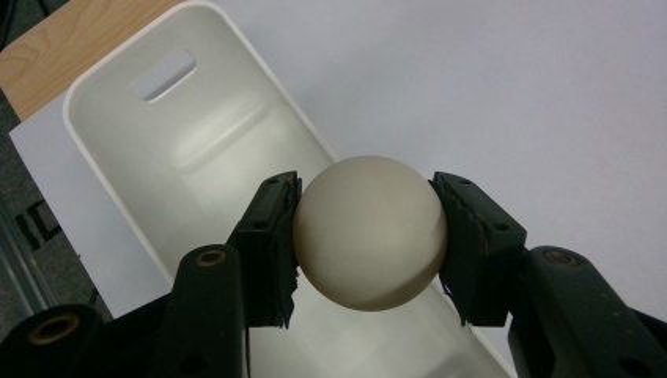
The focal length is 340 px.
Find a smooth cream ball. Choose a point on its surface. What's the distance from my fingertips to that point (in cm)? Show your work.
Where the fingertips would meet: pixel (362, 211), depth ≈ 11.4 cm
Smooth cream ball: pixel (368, 216), depth ≈ 8.6 cm
Forward = object depth - fingertip depth = 8.6 - 11.4 = -2.8 cm
Right of the fingertips ≈ -0.1 cm
Down from the fingertips ≈ -0.1 cm
Distance = √(forward² + right² + down²) = √((-2.8)² + (-0.1)² + (-0.1)²) = 2.8 cm
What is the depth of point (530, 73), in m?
0.248
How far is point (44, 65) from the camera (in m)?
0.312
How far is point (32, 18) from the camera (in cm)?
106.7
